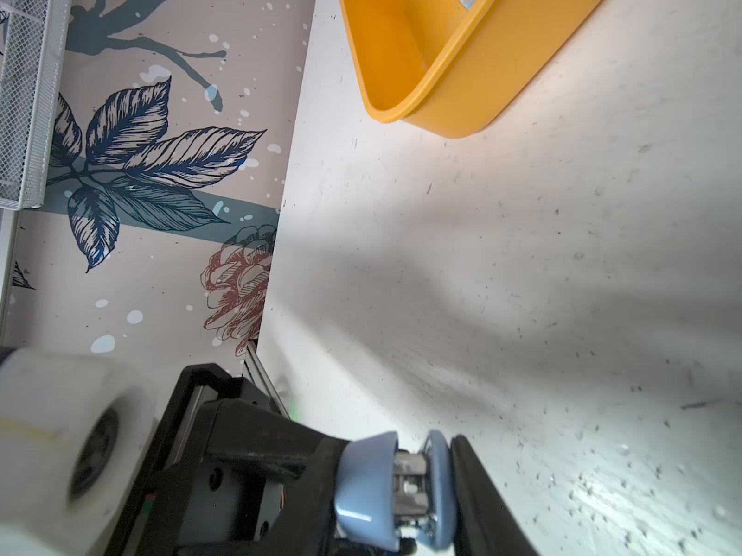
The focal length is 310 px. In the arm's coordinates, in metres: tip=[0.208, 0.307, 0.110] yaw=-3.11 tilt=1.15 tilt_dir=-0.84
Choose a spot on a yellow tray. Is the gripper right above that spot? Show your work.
Yellow tray: at (446, 60)
Spot straight below the gripper: (390, 451)
Gap right in the picture ≈ 0.012 m
Gap up in the picture ≈ 0.151 m
Picture right, in the arm's axes = (cos(yaw), sin(yaw)) = (cos(-3.11), sin(-3.11)) = (-1.000, -0.032)
Picture up, in the arm's axes = (-sin(yaw), cos(yaw)) = (0.032, -1.000)
Move = gap right × picture right + gap up × picture up = 0.012 × (-1.000, -0.032) + 0.151 × (0.032, -1.000) = (-0.007, -0.151) m
Target = tip + move = (0.208, 0.307) + (-0.007, -0.151) = (0.201, 0.156) m
Length of the move = √((-0.007)² + (-0.151)²) = 0.151 m
Lined up (within 0.02 m)? 0.151 ≥ 0.02, so no
